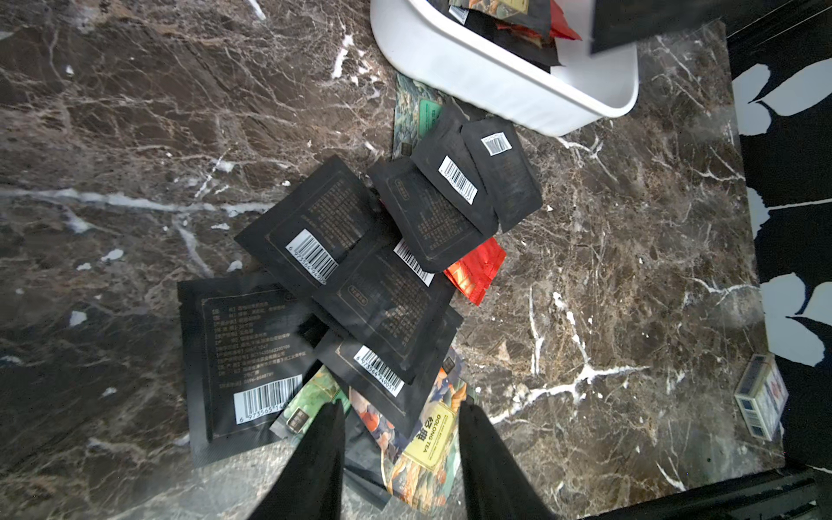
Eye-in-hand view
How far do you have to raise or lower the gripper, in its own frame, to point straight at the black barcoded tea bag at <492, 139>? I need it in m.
0.056 m up
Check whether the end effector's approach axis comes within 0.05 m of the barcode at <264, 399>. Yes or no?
no
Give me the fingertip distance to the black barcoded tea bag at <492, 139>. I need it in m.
0.222 m
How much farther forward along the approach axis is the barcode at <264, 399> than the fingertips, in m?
0.049 m
